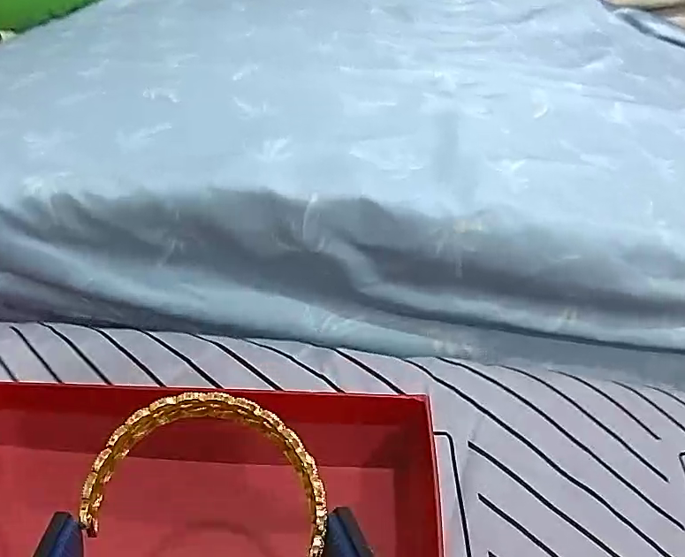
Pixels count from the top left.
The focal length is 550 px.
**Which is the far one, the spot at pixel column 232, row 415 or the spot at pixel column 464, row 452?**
spot at pixel column 464, row 452

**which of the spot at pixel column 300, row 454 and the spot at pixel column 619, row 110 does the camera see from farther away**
spot at pixel column 619, row 110

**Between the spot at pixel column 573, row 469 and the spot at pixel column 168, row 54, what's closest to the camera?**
spot at pixel column 573, row 469

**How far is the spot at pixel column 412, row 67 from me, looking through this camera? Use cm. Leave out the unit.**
49.6

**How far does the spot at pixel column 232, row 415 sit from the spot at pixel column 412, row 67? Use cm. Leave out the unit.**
44.4

